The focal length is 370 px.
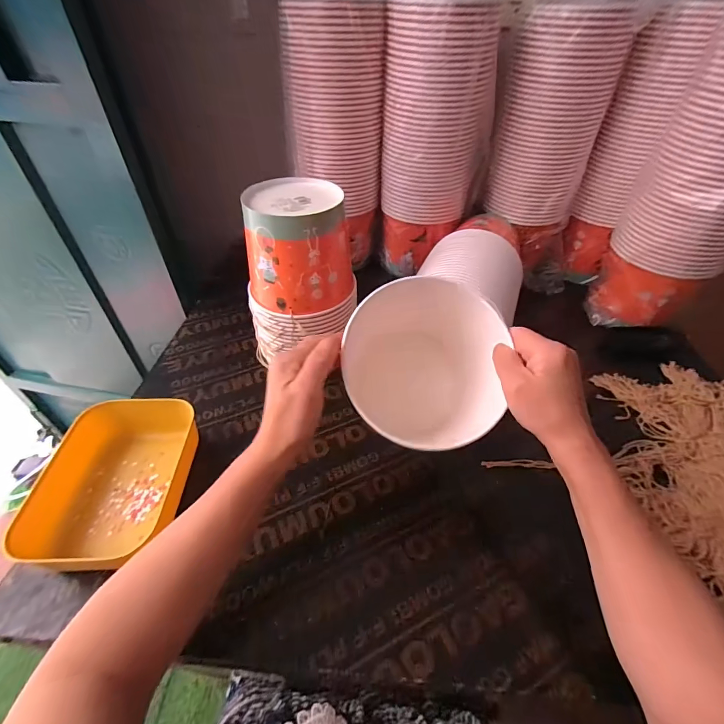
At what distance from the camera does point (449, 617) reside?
1.178 ft

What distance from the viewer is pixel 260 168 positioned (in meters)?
0.734

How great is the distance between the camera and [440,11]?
1.586 feet

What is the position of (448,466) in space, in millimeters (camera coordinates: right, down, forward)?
(110, 134, 475)

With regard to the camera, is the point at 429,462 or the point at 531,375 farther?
the point at 429,462

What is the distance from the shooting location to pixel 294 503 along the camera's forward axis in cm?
43.5

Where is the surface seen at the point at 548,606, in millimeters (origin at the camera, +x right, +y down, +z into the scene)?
(189, 247, 375)

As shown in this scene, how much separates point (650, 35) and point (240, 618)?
0.893m

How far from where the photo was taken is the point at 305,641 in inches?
13.74

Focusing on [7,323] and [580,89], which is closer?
[580,89]

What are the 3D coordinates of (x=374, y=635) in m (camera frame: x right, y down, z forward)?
(0.012, 0.259, 0.352)

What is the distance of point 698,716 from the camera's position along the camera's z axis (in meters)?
0.241

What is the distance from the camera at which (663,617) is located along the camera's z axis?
265mm

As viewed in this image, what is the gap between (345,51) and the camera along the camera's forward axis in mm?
542

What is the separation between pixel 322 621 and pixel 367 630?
4.4cm

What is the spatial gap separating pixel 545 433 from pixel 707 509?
0.903 ft

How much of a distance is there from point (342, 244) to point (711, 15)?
54.3cm

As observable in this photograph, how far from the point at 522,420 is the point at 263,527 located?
296 mm

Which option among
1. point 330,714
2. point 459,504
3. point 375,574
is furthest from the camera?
point 459,504

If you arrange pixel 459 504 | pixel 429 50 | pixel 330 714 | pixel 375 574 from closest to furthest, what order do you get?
1. pixel 330 714
2. pixel 375 574
3. pixel 459 504
4. pixel 429 50

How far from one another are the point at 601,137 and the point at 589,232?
0.161 meters

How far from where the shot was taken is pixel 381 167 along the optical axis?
687mm

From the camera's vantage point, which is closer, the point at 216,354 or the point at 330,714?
the point at 330,714
